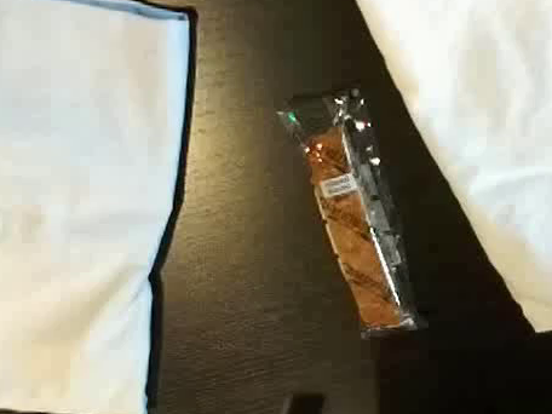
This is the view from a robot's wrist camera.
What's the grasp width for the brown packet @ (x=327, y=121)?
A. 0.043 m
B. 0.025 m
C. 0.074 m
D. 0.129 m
A
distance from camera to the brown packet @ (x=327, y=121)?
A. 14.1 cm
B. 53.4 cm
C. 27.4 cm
B
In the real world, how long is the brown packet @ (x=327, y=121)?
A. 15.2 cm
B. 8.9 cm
A
